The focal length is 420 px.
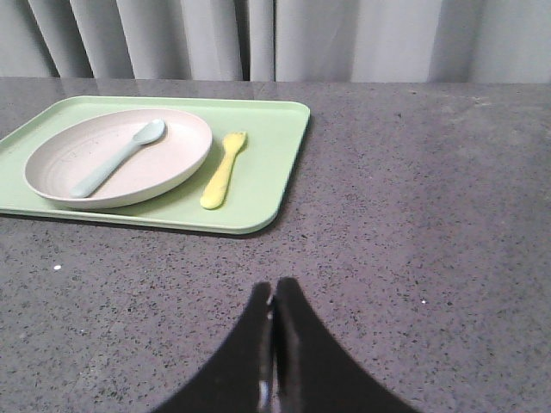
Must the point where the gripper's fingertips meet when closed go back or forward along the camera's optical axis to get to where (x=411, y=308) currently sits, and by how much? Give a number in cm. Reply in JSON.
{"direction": "forward", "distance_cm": 18.6}

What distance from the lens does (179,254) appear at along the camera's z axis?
0.365m

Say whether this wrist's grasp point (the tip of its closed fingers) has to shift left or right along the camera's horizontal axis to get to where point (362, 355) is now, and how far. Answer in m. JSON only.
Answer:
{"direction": "right", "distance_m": 0.055}

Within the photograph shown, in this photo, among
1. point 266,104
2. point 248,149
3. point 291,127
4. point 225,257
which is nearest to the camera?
point 225,257

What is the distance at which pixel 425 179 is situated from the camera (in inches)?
16.81

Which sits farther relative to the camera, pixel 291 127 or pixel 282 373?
pixel 291 127

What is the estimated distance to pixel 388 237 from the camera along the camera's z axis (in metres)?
0.363

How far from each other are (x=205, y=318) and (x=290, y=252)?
0.296ft

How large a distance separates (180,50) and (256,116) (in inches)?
9.51

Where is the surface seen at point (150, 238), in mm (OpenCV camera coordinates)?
(-111, 38, 384)

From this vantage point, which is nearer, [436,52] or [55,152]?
[55,152]

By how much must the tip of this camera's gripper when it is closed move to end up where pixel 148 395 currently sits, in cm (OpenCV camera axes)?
(-8.0, 9.2, 14.9)

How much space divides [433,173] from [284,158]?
157mm

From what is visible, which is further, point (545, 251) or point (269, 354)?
point (545, 251)

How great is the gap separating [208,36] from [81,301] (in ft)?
1.533

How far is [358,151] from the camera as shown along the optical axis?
1.571 feet

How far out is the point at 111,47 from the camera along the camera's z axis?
0.736 meters

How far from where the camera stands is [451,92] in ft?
1.928

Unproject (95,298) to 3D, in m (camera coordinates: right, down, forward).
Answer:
(-0.138, 0.079, 0.332)

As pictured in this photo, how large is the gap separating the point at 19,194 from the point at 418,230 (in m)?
0.407

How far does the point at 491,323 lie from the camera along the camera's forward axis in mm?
288

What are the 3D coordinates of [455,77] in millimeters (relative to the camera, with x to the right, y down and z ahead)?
(268, -176, 630)

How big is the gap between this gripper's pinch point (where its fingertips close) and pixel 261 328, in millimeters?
31

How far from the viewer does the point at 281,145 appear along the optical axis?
1.634ft

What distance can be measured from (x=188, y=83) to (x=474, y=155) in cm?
44.1

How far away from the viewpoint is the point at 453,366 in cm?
26.6

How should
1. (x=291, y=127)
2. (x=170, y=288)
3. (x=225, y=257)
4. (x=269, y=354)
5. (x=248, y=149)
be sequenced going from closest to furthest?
(x=269, y=354)
(x=170, y=288)
(x=225, y=257)
(x=248, y=149)
(x=291, y=127)
